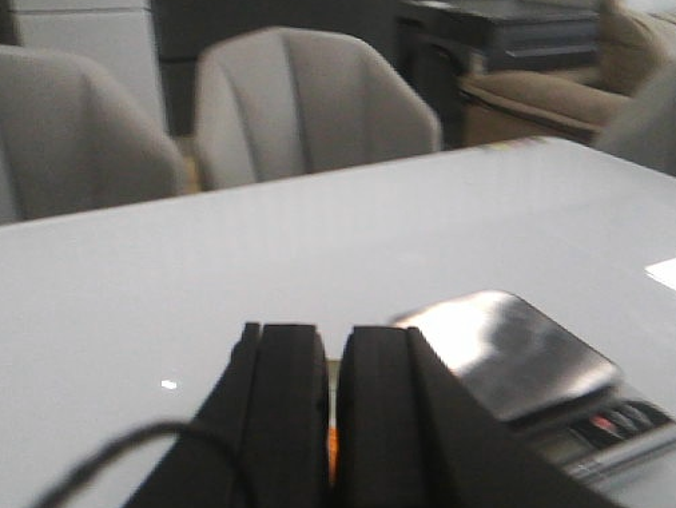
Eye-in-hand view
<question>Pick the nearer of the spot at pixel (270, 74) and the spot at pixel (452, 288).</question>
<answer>The spot at pixel (452, 288)</answer>
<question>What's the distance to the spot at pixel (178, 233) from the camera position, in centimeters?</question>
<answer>About 81.6 centimeters</answer>
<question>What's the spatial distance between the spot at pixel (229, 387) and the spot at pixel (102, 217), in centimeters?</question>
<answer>About 82.8 centimeters</answer>
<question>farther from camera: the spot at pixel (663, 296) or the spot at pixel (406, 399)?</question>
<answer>The spot at pixel (663, 296)</answer>
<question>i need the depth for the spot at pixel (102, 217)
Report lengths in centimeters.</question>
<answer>About 86.3 centimeters</answer>
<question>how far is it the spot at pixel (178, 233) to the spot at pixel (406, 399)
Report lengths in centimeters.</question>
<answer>About 75.3 centimeters</answer>
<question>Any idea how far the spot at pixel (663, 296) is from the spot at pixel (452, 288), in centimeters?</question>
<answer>About 21.1 centimeters</answer>
